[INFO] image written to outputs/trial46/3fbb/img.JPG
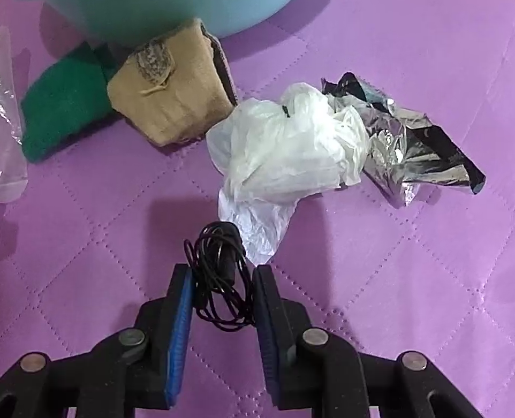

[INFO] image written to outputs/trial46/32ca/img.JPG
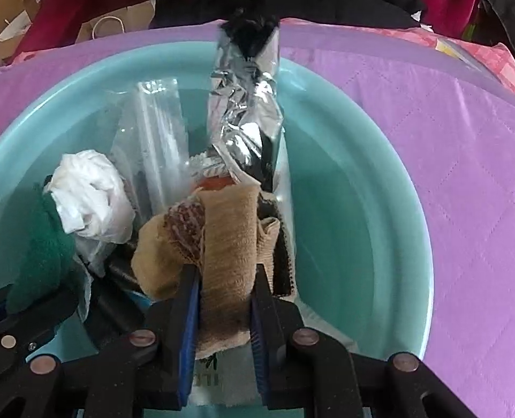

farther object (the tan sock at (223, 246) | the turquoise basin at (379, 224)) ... the turquoise basin
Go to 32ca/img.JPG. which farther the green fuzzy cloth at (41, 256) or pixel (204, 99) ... pixel (204, 99)
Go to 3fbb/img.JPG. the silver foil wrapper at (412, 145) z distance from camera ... 14cm
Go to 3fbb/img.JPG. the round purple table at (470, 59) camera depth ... 19cm
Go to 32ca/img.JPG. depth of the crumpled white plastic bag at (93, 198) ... 13cm
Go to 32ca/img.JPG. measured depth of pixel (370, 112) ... 25cm
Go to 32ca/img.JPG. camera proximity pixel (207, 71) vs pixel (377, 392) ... pixel (377, 392)
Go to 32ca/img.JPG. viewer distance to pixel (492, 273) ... 20cm
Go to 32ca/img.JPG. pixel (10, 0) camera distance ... 74cm
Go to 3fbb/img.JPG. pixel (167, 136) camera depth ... 16cm
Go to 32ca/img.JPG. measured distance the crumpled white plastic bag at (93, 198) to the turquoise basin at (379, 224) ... 13cm
